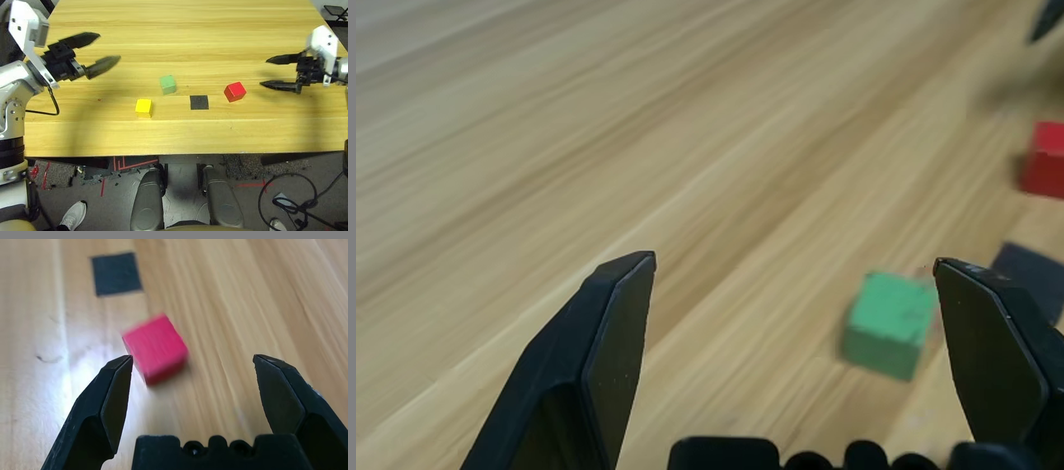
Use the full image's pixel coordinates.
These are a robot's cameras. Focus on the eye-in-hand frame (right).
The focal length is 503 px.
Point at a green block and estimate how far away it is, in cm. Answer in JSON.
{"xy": [890, 323], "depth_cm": 25.1}
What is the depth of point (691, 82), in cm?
51.4
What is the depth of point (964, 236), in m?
0.341
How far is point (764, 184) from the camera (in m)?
0.395
